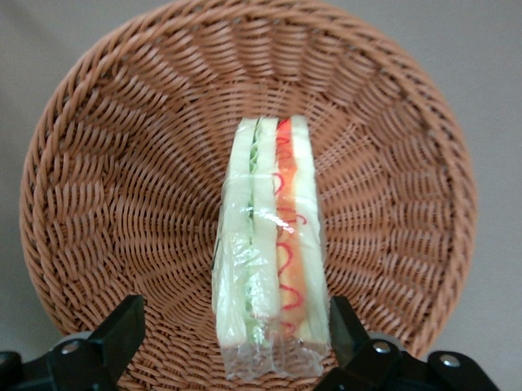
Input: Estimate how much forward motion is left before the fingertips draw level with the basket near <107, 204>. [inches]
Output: Around 3.4 inches
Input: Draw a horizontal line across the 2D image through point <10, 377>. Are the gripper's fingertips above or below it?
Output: Above
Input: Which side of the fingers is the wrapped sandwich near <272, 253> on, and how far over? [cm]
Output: Right by 1.7 centimetres
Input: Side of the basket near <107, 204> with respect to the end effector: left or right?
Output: Left
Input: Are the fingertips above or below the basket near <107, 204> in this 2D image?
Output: Below
